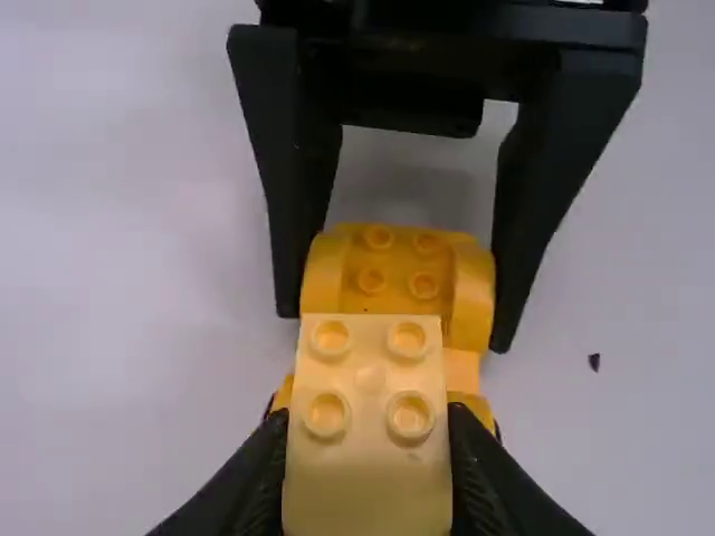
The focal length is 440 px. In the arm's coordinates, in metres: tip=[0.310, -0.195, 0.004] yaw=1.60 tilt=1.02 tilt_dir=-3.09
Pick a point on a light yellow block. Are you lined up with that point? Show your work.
Light yellow block: at (371, 375)
Spot straight below the gripper: (369, 430)
Error right in the picture ≈ 0.001 m
Error up in the picture ≈ 0.010 m
Picture right, in the arm's axes = (cos(yaw), sin(yaw)) = (cos(1.60), sin(1.60)) = (-0.029, 1.000)
Picture up, in the arm's axes = (-sin(yaw), cos(yaw)) = (-1.000, -0.029)
Move = error right × picture right + error up × picture up = 0.001 × (-0.029, 1.000) + 0.010 × (-1.000, -0.029) = (-0.010, 0.001) m
New position = tip + move = (0.310, -0.195) + (-0.010, 0.001) = (0.300, -0.194) m
Length of the move = √((-0.010)² + 0.001²) = 0.010 m
Lined up (within 0.02 m)? 0.010 < 0.02, so yes
